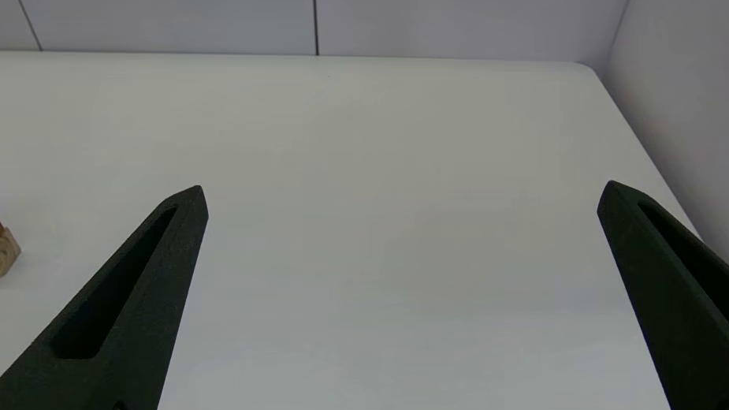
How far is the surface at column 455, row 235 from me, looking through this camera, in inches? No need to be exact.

Approx. 19 in.

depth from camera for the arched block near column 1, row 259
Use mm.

Approx. 419 mm.

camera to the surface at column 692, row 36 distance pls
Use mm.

Approx. 577 mm.

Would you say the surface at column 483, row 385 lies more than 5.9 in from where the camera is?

Yes.

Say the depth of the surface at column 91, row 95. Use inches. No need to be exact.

Approx. 26 in.

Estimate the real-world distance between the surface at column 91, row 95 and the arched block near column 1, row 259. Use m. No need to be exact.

Approx. 0.32 m.

